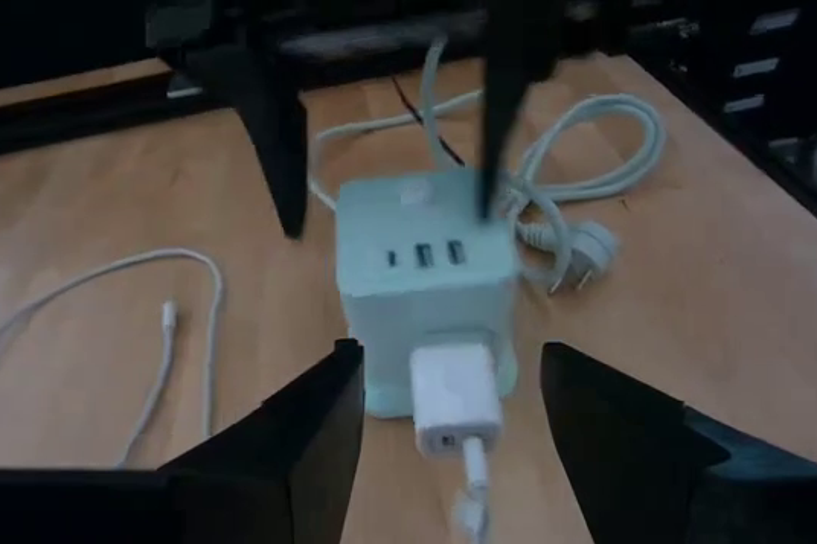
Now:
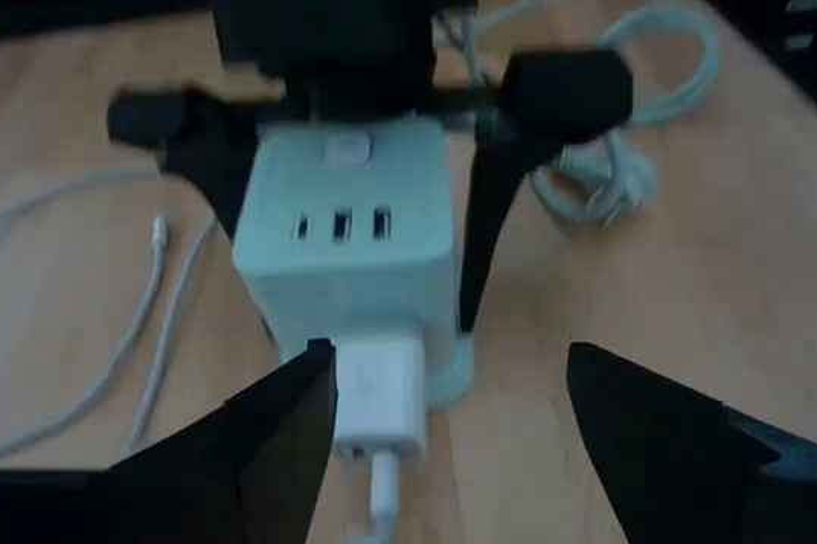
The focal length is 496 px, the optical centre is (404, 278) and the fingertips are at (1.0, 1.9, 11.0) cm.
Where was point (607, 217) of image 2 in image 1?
[578, 282]
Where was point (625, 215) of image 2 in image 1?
[594, 279]
